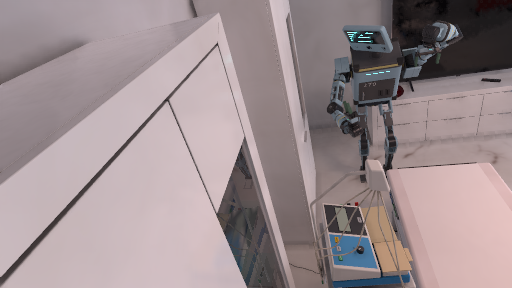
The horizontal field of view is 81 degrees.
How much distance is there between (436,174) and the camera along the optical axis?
204.7cm

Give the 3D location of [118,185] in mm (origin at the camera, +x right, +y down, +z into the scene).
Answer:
(-161, 49, 353)

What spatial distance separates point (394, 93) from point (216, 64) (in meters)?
2.125

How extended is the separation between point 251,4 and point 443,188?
1.632m

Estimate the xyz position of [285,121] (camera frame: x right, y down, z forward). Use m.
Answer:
(0.182, -0.139, 1.853)

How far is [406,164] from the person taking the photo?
2988 millimetres

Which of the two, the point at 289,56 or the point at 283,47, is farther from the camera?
the point at 289,56

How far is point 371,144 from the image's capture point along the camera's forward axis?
3.384 meters

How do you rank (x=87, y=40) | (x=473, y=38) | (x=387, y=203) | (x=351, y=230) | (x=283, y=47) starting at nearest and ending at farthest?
(x=87, y=40)
(x=351, y=230)
(x=283, y=47)
(x=387, y=203)
(x=473, y=38)

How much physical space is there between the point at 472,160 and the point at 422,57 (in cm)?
134.9

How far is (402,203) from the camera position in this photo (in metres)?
1.909

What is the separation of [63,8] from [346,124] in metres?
1.709

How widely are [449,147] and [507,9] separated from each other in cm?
130.8

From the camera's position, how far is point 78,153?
302 millimetres

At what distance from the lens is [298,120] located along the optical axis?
2.157 meters

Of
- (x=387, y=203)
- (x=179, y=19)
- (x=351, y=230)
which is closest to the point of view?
(x=351, y=230)

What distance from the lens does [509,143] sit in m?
2.902

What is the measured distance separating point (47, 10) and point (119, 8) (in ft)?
0.981

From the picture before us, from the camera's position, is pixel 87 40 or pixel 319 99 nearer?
pixel 87 40

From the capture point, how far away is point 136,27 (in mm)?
1095

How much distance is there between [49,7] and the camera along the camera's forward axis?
755 mm

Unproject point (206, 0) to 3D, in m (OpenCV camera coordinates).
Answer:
(-0.252, -0.730, 1.529)

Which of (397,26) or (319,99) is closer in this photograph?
(397,26)
